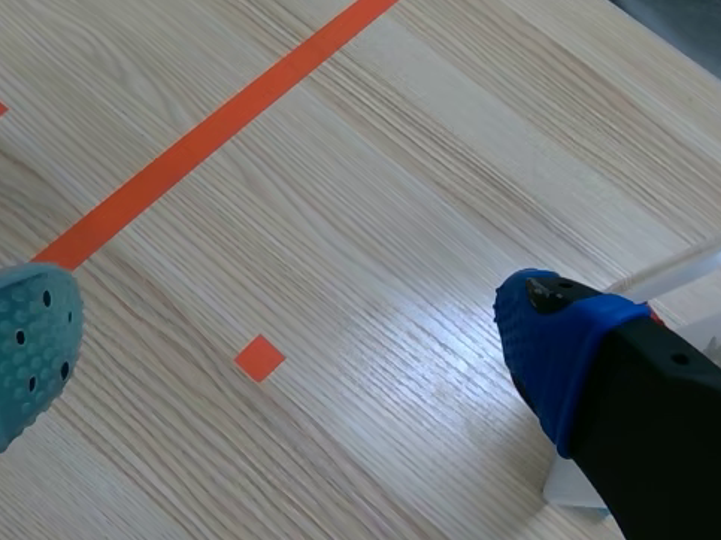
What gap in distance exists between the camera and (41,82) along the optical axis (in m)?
0.347

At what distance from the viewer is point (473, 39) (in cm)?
43.4

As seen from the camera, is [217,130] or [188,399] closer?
[188,399]

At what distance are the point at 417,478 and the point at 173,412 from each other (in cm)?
13.1

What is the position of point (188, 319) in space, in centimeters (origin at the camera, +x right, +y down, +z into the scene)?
(-9.3, 2.7, 31.3)

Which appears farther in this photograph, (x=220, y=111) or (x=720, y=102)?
(x=720, y=102)

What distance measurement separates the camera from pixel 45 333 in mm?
103

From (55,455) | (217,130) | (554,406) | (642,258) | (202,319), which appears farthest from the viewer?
(642,258)

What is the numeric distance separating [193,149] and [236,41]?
0.091 metres

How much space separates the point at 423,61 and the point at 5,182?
11.00 inches

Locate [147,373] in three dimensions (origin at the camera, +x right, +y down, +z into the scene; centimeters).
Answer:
(-11.0, 5.4, 29.8)

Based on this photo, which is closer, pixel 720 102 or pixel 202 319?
pixel 202 319

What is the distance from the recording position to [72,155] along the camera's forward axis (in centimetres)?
33.3

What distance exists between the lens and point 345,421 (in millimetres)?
311

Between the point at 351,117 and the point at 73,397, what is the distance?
0.773ft

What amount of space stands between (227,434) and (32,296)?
0.212 metres

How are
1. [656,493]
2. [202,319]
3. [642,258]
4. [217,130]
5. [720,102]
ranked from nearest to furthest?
[656,493] → [202,319] → [217,130] → [642,258] → [720,102]

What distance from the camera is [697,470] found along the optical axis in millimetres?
72

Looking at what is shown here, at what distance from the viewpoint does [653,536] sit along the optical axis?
0.266 ft

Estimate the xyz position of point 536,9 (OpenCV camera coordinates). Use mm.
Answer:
(137, -204, 459)

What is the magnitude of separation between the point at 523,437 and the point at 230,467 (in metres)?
0.161

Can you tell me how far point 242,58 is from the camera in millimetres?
383

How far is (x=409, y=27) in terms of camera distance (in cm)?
42.4
